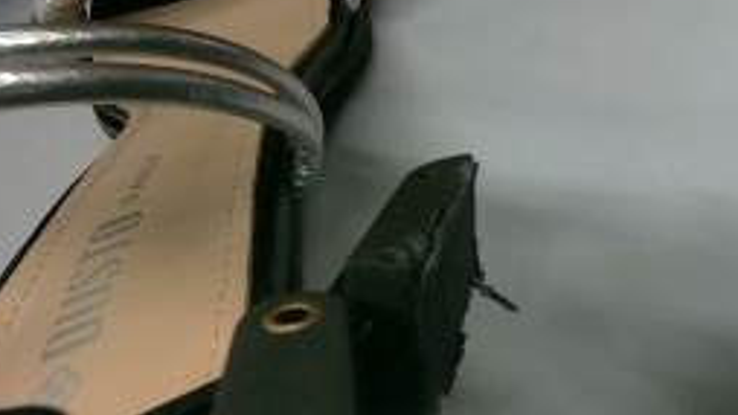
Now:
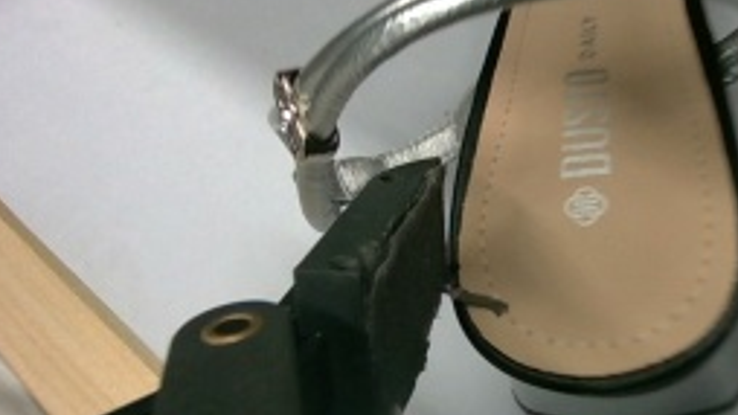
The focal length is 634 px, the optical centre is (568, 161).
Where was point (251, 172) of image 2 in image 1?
out of view
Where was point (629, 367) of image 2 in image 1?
out of view
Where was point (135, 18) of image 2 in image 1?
out of view
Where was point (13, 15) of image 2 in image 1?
out of view
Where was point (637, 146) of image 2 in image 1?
[147, 295]
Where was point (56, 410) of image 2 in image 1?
out of view
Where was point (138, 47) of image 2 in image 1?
out of view
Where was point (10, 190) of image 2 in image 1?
out of view
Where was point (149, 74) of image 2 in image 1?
out of view
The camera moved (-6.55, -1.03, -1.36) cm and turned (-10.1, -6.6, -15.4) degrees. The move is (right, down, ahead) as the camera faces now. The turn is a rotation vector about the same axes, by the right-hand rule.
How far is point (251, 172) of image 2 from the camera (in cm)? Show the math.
Same point in image 1: out of view, so can't triangulate
Depth ≈ 18.8 cm
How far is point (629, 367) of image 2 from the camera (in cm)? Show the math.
Same point in image 1: out of view, so can't triangulate
Depth ≈ 9.6 cm
